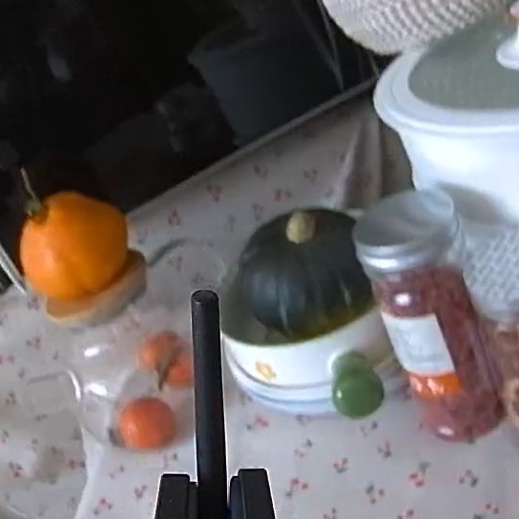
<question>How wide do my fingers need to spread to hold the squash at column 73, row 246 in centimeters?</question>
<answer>around 7.7 centimeters</answer>
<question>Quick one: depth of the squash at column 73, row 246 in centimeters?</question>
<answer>around 47.8 centimeters</answer>
